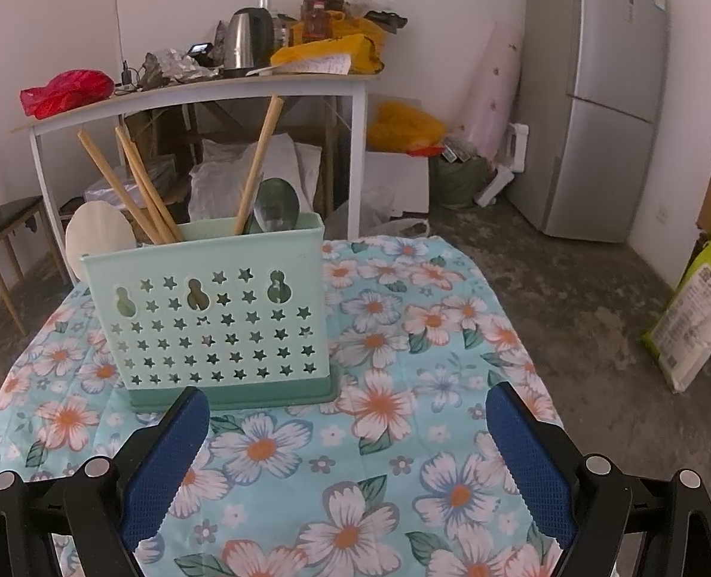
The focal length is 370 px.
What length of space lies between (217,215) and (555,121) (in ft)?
5.19

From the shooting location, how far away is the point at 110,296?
221 mm

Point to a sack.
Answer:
[705, 312]

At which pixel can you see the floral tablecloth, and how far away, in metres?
(349, 527), 0.197 metres

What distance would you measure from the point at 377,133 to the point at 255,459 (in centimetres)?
177.6

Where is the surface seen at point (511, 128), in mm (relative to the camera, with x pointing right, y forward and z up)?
(868, 1776, 891)

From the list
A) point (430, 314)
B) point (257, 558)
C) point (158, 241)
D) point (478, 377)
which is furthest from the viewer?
point (430, 314)

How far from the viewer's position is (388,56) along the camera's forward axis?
67.50 inches

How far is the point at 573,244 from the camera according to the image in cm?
167.2

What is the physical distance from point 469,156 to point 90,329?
1.79 meters

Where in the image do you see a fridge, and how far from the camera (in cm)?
(595, 86), 120.7 cm

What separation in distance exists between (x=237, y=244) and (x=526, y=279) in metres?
1.38

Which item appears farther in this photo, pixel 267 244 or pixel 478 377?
pixel 478 377

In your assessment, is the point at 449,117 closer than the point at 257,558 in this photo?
No

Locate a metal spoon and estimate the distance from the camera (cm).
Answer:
[279, 202], 24.9 cm

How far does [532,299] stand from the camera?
1263 millimetres

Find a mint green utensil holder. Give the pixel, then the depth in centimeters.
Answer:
[221, 312], 24.3 centimeters

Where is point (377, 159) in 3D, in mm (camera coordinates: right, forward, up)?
(105, 1635, 600)

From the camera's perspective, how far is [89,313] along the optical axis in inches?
14.03

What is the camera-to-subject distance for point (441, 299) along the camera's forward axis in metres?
0.41

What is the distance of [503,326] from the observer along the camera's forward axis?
0.39 metres

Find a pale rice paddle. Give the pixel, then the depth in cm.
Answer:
(98, 239), 23.0 cm

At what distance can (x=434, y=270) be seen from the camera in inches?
18.55
